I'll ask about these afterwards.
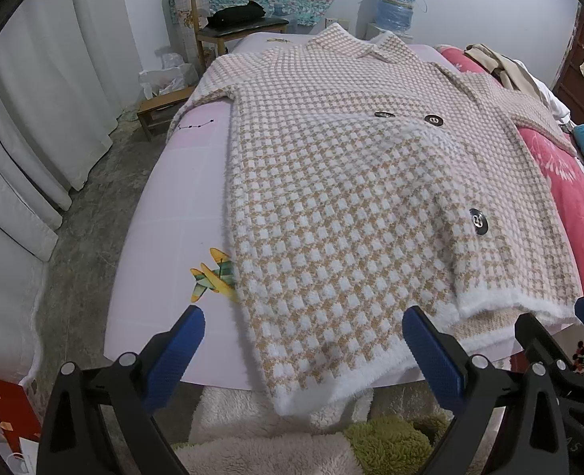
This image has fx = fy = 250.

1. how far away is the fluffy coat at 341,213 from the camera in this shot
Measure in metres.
0.178
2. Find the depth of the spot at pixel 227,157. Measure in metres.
0.235
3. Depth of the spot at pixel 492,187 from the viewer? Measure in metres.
0.199
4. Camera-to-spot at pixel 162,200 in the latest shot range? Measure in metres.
0.217
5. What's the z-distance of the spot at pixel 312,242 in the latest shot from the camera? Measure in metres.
0.173
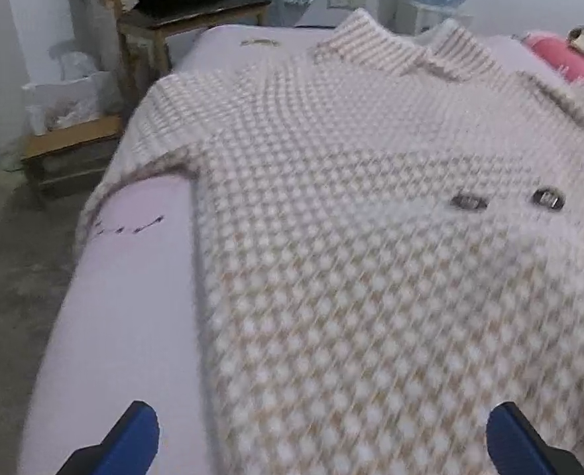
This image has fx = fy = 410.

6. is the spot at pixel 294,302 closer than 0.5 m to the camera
Yes
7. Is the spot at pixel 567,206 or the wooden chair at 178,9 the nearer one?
spot at pixel 567,206
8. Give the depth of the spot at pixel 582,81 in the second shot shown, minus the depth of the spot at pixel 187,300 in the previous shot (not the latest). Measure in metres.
0.294
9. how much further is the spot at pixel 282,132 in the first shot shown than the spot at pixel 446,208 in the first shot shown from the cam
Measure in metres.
0.084
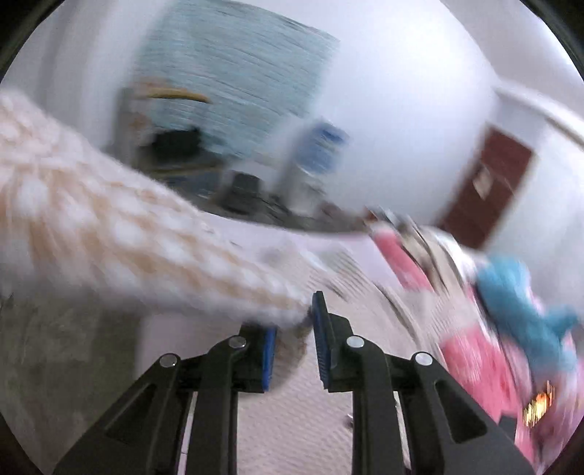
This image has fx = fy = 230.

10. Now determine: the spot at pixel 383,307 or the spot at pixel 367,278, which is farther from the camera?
spot at pixel 367,278
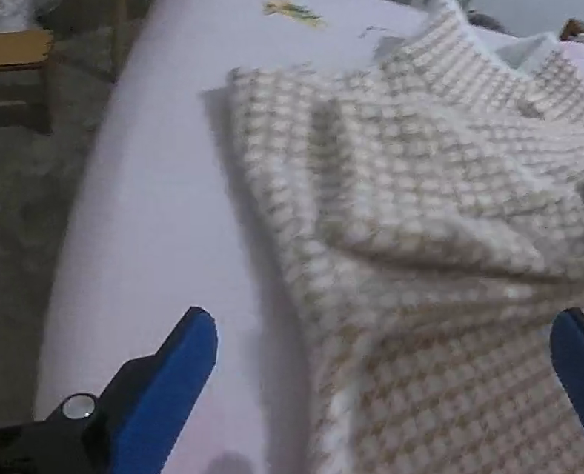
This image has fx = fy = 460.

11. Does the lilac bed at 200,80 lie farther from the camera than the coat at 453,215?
Yes
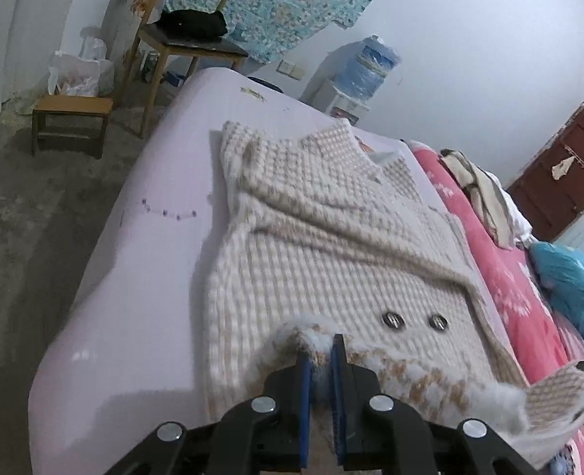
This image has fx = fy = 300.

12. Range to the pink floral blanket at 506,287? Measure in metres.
0.474
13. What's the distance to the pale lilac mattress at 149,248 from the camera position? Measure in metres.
0.218
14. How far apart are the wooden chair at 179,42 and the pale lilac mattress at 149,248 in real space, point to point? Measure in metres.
0.922
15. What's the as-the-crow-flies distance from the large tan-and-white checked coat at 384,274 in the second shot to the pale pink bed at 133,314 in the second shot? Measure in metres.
0.141
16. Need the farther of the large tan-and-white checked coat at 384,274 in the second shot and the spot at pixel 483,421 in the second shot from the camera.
large tan-and-white checked coat at 384,274 in the second shot
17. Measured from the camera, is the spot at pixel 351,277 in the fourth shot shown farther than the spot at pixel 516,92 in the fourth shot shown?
No
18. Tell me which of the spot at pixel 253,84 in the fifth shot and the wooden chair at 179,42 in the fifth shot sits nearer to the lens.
spot at pixel 253,84 in the fifth shot
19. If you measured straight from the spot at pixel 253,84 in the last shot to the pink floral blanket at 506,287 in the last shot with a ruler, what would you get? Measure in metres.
0.652
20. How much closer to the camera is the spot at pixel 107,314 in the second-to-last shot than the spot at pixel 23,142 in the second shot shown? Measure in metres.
1.046
